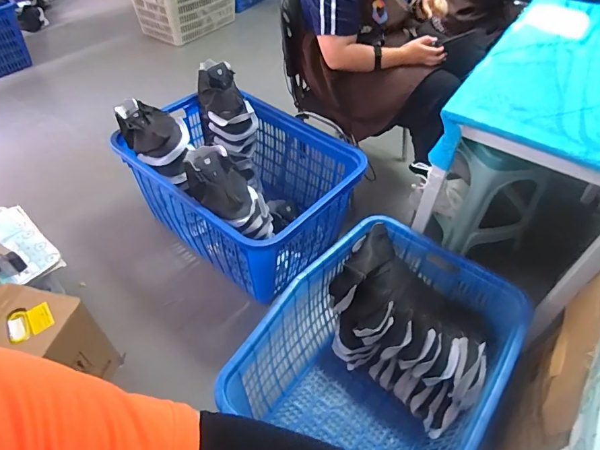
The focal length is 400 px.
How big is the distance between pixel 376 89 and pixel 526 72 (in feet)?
1.543

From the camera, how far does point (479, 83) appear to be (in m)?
1.058

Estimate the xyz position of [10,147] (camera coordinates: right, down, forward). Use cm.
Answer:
(-144.5, -38.4, 196.9)

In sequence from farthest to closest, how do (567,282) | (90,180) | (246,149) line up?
1. (90,180)
2. (246,149)
3. (567,282)

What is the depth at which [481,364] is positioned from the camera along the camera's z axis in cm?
101.4

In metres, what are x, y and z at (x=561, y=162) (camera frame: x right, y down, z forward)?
(0.590, -0.140, 0.902)

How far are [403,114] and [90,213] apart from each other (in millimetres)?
1422

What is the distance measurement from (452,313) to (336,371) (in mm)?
436

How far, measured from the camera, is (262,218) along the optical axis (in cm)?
129.8

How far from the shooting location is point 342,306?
121.0 cm

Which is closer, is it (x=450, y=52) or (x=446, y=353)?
(x=446, y=353)

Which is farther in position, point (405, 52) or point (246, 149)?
point (246, 149)

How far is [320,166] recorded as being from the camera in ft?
5.341

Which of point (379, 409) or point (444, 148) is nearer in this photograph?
point (444, 148)

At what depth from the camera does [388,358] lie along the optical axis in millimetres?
1180

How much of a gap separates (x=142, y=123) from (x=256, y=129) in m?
0.482

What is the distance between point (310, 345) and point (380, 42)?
3.447ft

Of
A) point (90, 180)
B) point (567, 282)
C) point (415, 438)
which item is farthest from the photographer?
point (90, 180)

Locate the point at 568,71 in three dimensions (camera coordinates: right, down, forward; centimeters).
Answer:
(76.6, -43.9, 114.1)

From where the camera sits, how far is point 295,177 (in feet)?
5.685

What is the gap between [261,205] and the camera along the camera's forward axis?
133.1cm

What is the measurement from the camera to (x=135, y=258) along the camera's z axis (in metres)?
1.665

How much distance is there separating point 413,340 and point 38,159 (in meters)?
1.918
